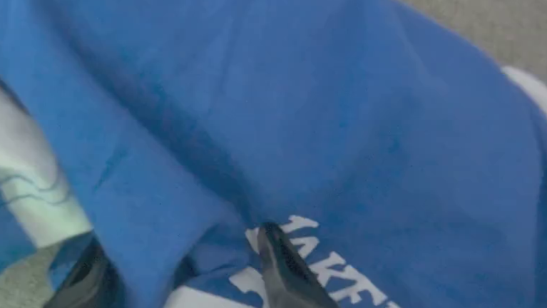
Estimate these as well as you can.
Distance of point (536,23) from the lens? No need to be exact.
0.15 m
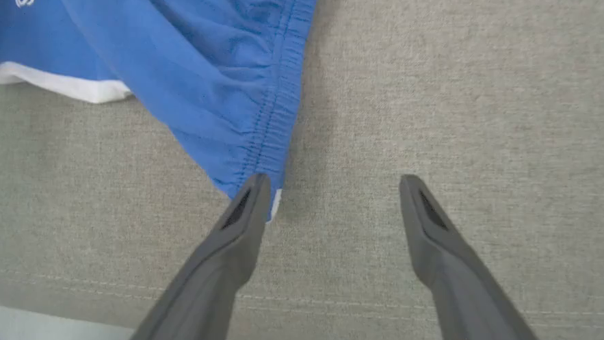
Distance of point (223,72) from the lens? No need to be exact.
0.16 m
